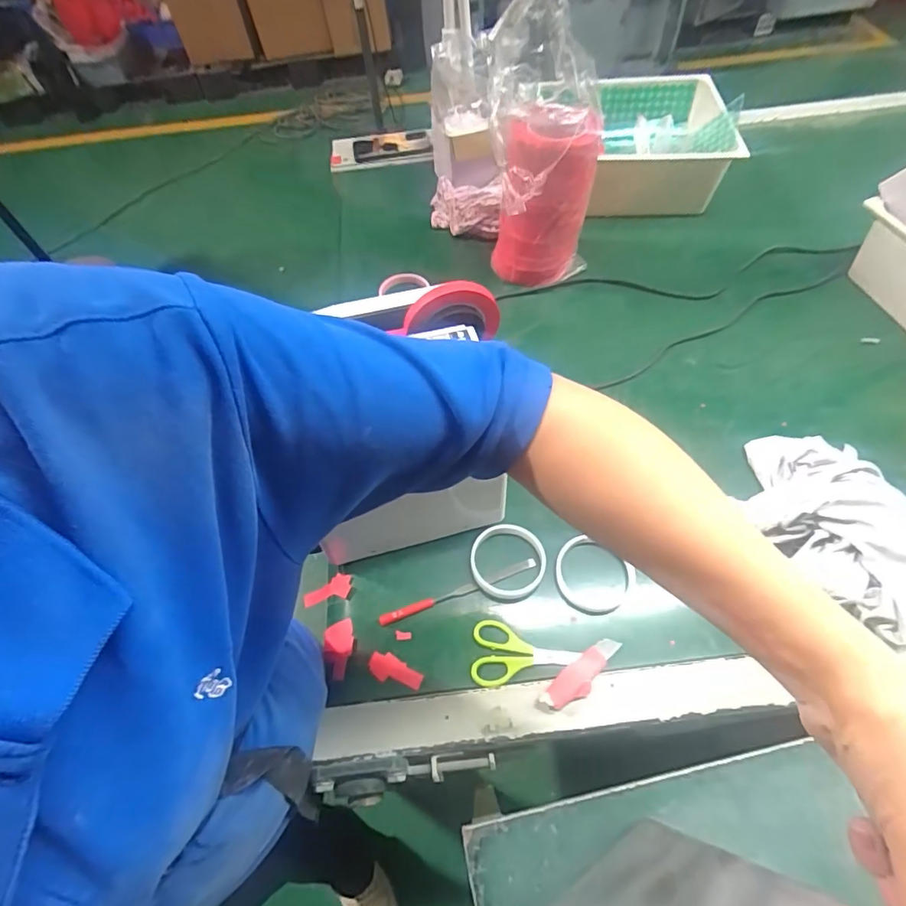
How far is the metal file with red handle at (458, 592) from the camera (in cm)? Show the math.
Edges: (379, 622), (536, 562)
True span ≈ 18.7 cm
Span in the image = √((536 - 379)² + (622 - 562)²) = 168 px
Focal length ≈ 500 px
Depth = focal length · true span / span in the image = 500 · 18.7 / 168 = 55.7 cm
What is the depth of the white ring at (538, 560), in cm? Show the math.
Edges: (507, 524), (507, 603)
True span ≈ 9.0 cm
Span in the image = 603 - 524 = 79 px
Depth = focal length · true span / span in the image = 500 · 9.0 / 79 = 57.0 cm
